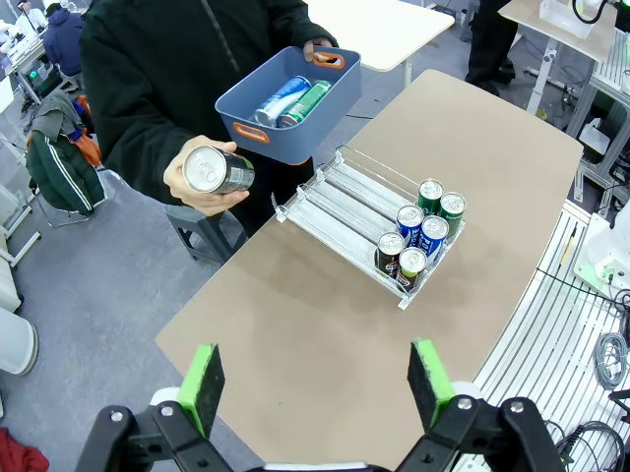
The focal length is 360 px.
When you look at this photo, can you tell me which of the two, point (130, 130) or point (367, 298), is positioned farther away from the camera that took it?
Point (367, 298).
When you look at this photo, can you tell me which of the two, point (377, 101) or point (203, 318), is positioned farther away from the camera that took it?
Point (377, 101).
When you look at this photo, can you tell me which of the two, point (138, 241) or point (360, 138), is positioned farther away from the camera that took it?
Point (138, 241).
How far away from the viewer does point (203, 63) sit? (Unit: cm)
65.9 cm.
